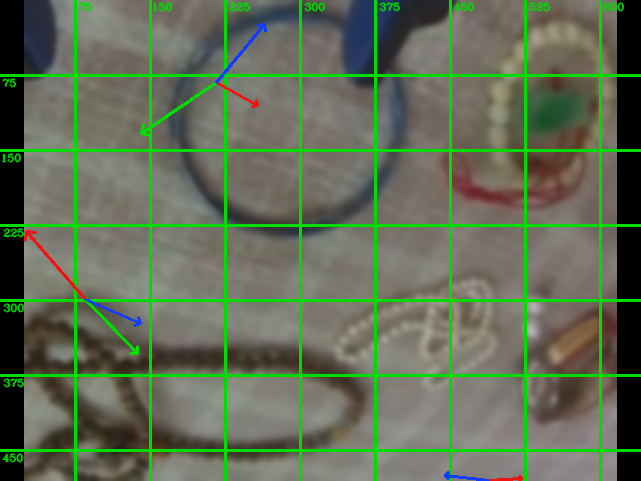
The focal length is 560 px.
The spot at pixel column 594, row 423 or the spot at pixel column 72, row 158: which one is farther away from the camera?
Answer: The spot at pixel column 594, row 423
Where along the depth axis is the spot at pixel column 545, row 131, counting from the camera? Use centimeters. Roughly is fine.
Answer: 19 cm
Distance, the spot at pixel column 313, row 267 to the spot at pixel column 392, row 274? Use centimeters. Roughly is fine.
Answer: 3 cm
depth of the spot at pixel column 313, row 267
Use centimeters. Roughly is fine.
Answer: 19 cm
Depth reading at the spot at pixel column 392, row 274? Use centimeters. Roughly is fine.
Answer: 20 cm
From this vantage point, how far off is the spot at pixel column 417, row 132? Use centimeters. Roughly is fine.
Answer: 17 cm
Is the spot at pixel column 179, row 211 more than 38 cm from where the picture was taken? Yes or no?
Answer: No
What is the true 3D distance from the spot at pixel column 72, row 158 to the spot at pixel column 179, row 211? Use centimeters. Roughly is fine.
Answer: 4 cm
